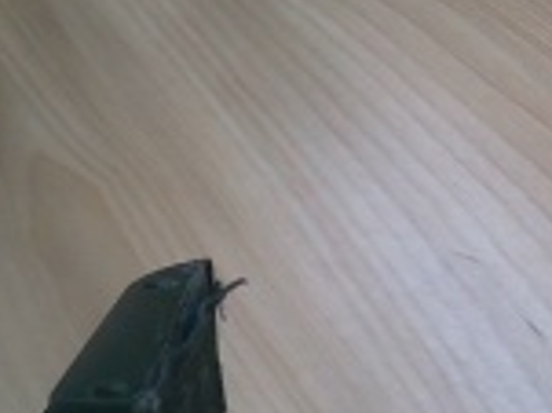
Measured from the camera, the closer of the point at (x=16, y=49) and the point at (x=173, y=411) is the point at (x=173, y=411).
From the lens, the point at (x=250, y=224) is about 21.5 centimetres away.
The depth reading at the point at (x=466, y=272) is 19.4 centimetres.
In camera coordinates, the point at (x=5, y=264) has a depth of 22.5 centimetres.
